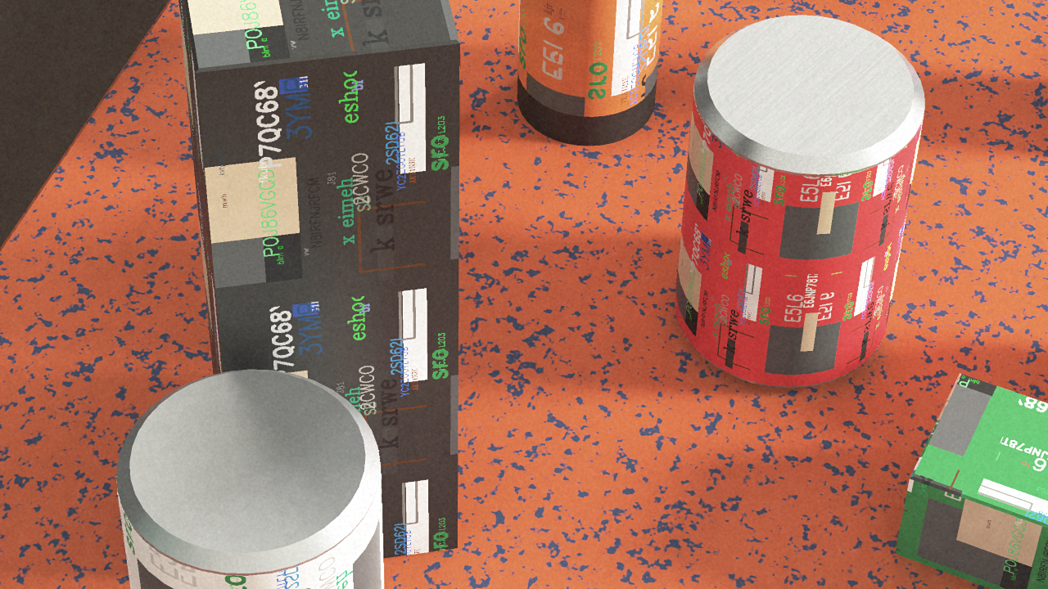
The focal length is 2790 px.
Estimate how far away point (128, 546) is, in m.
0.787
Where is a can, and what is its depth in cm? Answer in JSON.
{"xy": [796, 199], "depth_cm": 87.9}
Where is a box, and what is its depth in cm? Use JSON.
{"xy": [338, 220], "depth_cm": 78.0}
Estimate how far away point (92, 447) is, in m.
0.927
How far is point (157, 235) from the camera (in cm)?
99.4
